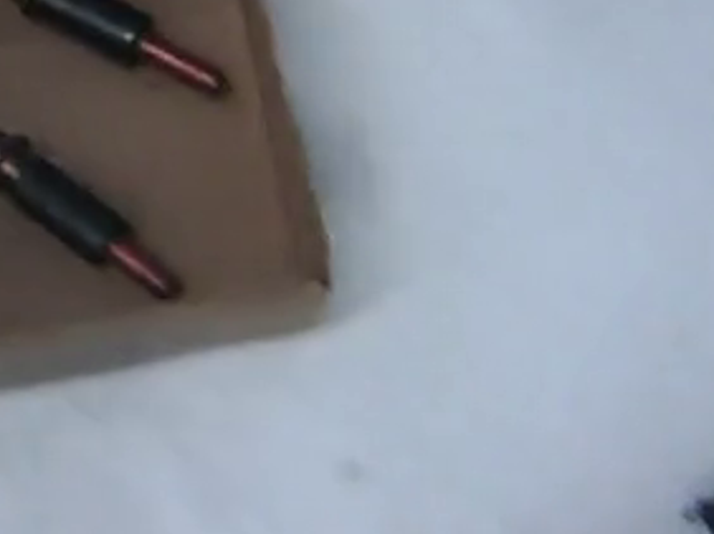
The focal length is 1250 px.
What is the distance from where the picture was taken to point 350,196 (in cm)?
42.9

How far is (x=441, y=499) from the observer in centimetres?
40.5

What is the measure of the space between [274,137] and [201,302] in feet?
0.24

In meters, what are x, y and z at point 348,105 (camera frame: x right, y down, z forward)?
(-0.003, -0.056, 0.438)

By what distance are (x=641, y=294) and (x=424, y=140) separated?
0.09 meters

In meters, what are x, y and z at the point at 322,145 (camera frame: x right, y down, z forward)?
(-0.012, -0.042, 0.433)

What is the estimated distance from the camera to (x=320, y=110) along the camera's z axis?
436mm

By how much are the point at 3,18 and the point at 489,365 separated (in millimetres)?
201

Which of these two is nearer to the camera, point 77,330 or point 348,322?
point 77,330

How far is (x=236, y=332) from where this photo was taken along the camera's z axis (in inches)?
15.81

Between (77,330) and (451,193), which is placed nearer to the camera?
(77,330)

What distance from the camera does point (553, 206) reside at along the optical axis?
436 millimetres

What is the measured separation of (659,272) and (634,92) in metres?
0.07

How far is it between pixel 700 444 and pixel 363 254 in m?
0.13

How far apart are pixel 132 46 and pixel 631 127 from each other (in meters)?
0.17

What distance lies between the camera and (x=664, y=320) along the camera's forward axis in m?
0.43

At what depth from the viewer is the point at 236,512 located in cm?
39.6

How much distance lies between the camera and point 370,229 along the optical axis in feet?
1.40

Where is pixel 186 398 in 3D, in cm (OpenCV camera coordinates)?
(-5.5, 4.3, 40.5)

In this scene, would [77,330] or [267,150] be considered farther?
[267,150]

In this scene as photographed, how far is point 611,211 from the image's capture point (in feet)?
1.44
